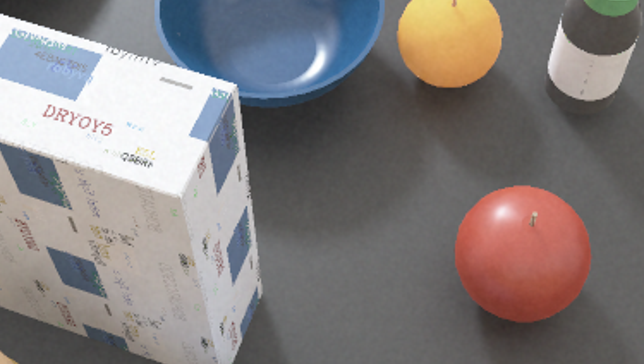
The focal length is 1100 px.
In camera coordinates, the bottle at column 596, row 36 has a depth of 581 mm.
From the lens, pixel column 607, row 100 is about 634 mm away.
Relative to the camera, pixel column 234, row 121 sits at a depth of 432 mm.
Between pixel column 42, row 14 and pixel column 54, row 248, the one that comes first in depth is pixel column 54, row 248.
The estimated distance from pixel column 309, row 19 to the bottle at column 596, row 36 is 180 mm.
